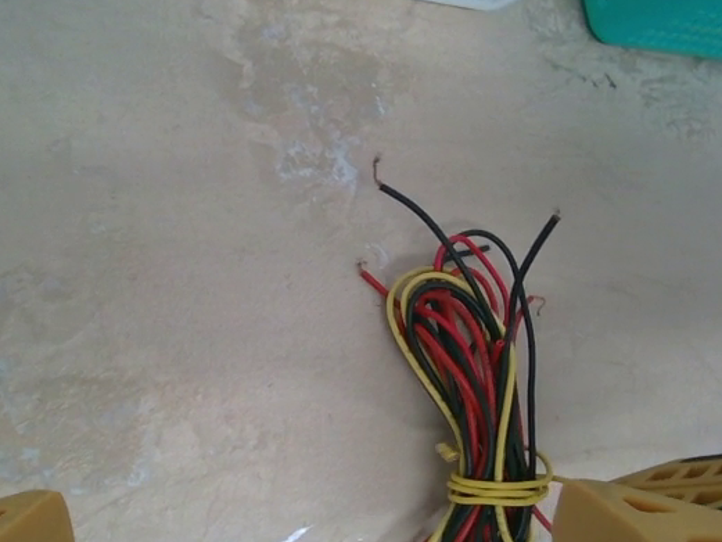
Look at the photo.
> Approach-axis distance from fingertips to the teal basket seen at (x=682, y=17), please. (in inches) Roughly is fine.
11 inches
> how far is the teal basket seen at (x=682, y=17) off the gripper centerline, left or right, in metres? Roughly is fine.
0.21 metres right
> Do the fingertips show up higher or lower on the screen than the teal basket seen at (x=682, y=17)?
lower
